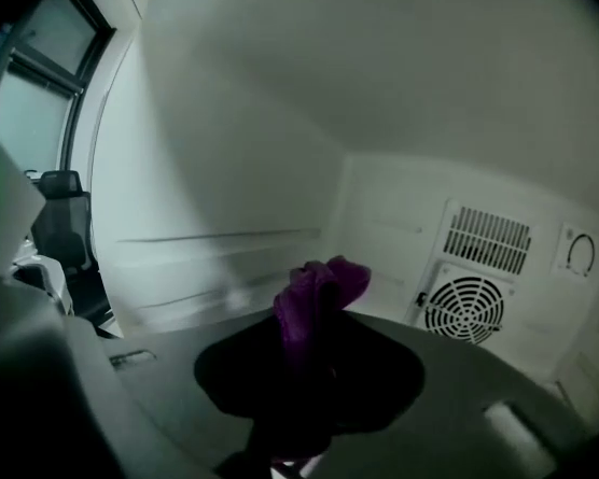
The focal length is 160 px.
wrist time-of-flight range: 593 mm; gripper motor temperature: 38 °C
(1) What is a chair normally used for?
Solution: It is used for sitting on.
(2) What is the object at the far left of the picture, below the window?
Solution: A dark office chair
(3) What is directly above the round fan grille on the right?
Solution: A rectangular slatted vent
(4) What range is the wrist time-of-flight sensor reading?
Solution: 593 mm
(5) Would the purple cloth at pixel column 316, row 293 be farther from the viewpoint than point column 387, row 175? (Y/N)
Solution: N
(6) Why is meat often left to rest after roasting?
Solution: Resting lets the juices settle back through the meat so it stays moist when cut.
